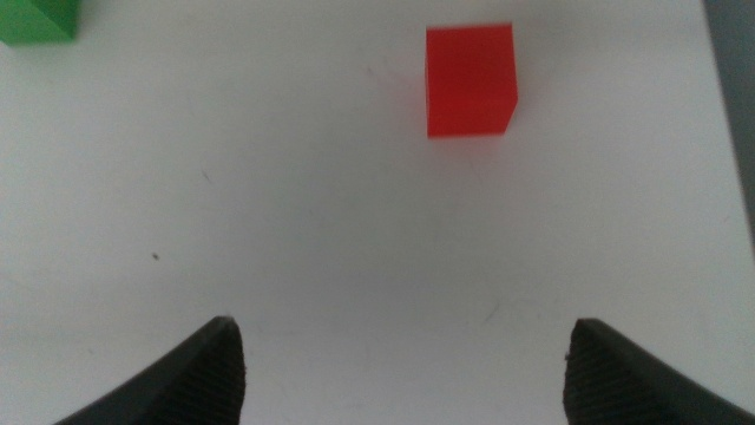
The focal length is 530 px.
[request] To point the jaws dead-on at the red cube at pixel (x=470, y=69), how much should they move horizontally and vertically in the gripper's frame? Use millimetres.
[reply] 46 mm to the right and 45 mm up.
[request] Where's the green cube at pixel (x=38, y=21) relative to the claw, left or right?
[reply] Left.
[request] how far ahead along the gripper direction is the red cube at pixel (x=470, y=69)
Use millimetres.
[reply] 213 mm.
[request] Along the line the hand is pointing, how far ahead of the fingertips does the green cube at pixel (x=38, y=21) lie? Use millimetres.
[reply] 276 mm.
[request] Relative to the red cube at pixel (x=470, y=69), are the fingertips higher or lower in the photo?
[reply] Lower.
